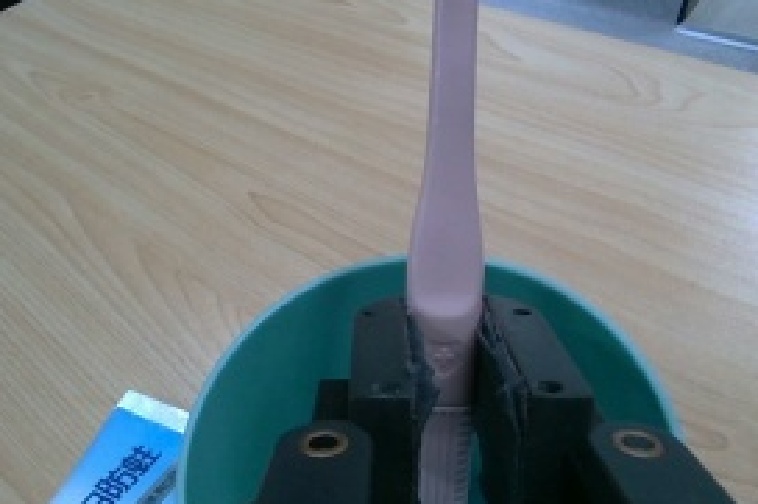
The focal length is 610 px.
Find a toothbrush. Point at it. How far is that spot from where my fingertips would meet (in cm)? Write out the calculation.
Where the fingertips would meet: pixel (436, 346), depth ≈ 11.2 cm
Toothbrush: pixel (444, 260), depth ≈ 8.5 cm
Forward = object depth - fingertip depth = 8.5 - 11.2 = -2.7 cm
Right of the fingertips ≈ -0.1 cm
Down from the fingertips ≈ -1.4 cm
Total distance = sqrt(forward^2 + right^2 + down^2) = sqrt((-2.7)^2 + (-0.1)^2 + (-1.4)^2) = 3.0 cm
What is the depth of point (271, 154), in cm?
31.6
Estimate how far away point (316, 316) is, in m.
0.121
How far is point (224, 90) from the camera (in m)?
0.358
